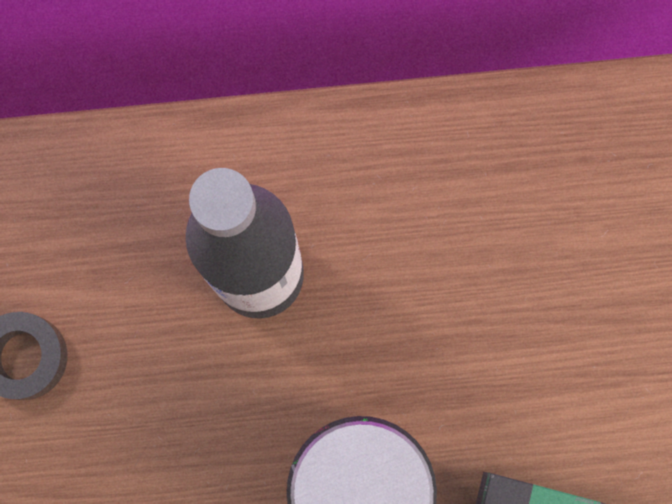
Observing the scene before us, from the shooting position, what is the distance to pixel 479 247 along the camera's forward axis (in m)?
0.76

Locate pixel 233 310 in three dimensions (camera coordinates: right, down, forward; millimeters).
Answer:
(-69, 39, 748)

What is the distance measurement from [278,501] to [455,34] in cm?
47.4

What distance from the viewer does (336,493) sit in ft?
1.98

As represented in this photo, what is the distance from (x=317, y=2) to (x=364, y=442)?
0.42 meters

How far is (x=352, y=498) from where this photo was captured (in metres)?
0.60

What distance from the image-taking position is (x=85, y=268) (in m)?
0.76

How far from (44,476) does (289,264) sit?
0.24 m

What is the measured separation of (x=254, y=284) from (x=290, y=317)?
14.2 cm

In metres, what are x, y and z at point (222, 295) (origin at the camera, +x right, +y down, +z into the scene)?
(-0.067, 0.026, 0.662)

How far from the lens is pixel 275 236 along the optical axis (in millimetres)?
595

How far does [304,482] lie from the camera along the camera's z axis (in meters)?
0.60

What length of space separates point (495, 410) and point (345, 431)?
16.2 centimetres

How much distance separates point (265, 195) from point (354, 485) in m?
0.16

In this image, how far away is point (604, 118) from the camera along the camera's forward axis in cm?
77.0

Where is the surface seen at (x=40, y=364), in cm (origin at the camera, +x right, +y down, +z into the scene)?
(-19.1, 7.3, 72.6)

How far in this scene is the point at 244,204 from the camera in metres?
0.53

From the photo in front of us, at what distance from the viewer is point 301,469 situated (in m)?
0.60
